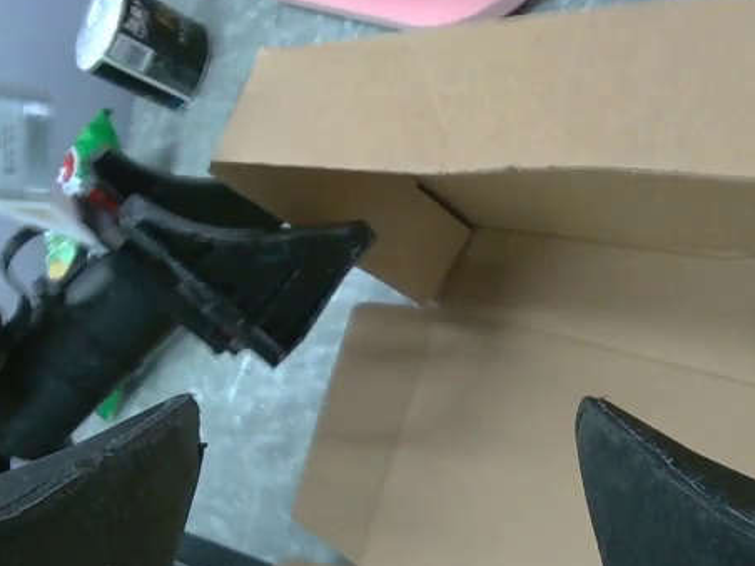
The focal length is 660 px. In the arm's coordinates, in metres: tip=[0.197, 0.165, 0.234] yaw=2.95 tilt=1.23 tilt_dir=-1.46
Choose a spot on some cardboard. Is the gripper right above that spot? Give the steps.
Cardboard: pixel (677, 152)
Spot straight below the gripper: (701, 458)
Error right in the image ≈ 0.057 m (measured parallel to the ground, though from here the point appears left of the landing spot)
Error up in the image ≈ 0.062 m
Image right, in the arm's axes = (cos(yaw), sin(yaw)) = (cos(2.95), sin(2.95)) = (-0.982, 0.190)
Image up, in the arm's axes = (-sin(yaw), cos(yaw)) = (-0.190, -0.982)
Move = error right × image right + error up × image up = 0.057 × (-0.982, 0.190) + 0.062 × (-0.190, -0.982) = (-0.068, -0.050) m
Target = tip + move = (0.197, 0.165) + (-0.068, -0.050) = (0.129, 0.115) m
Length of the move = √((-0.068)² + (-0.050)²) = 0.084 m
Lined up (within 0.02 m)? 0.084 ≥ 0.02, so no
